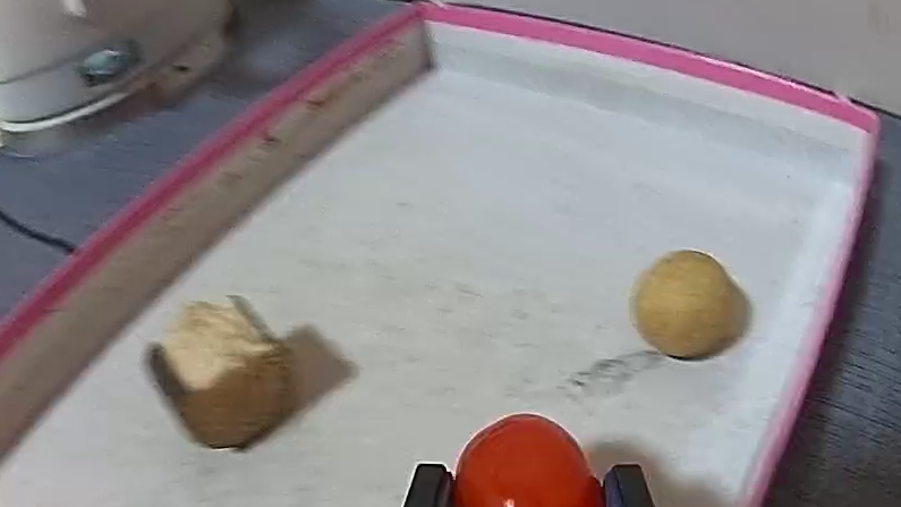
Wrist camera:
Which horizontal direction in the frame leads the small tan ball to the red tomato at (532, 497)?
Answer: left
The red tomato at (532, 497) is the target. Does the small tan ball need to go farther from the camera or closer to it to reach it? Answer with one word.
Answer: closer
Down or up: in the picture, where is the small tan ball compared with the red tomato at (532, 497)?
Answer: up
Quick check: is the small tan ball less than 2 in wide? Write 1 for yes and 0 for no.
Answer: 1
